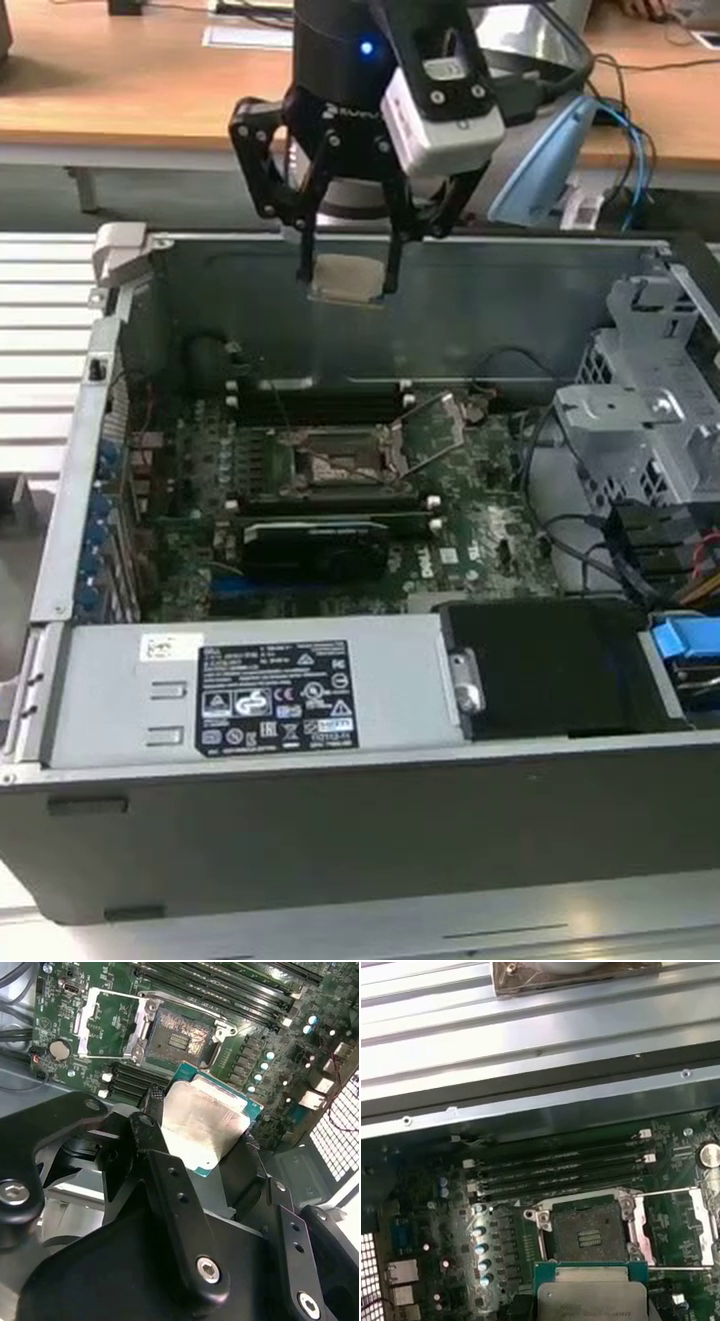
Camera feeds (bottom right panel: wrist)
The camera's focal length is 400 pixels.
distance camera the cpu cover located at x=682, y=1229
(in centimetres) Round it. Say it as you would aloud.
=> Thirty-two centimetres.
Check whether the distance from the camera to the point at x=692, y=1019 is below 20 centimetres. True or false?
=> False.
Need depth of the point at x=567, y=1021 from the camera. (in centimetres) Round it. Say it as you would aloud.
=> Thirty-eight centimetres.
Who's farther from the camera here, the point at x=709, y=1084 or the point at x=624, y=1253?
=> The point at x=624, y=1253.
Find the distance between the point at x=688, y=1303 and the cpu cover located at x=682, y=1229. (in centimetres) Round it. Say it as you would aloud.
=> Six centimetres.
how about the point at x=529, y=1260, is it farther than 24 centimetres from the camera
True or false?
=> True.
How far does the point at x=688, y=1303 lie from the point of view of this shot? (in centimetres) Round it. Say it as you would aloud.
=> Thirty-one centimetres.
